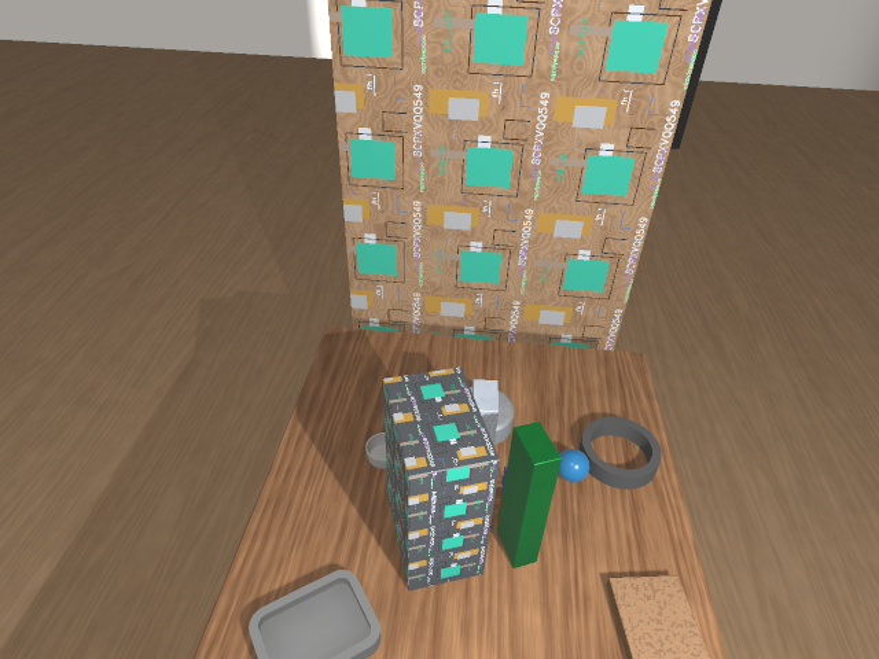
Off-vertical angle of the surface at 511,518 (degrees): 0
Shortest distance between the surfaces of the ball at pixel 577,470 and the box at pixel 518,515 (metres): 0.082
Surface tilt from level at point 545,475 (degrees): 90
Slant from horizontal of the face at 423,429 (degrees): 0
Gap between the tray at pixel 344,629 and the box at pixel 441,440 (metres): 0.044
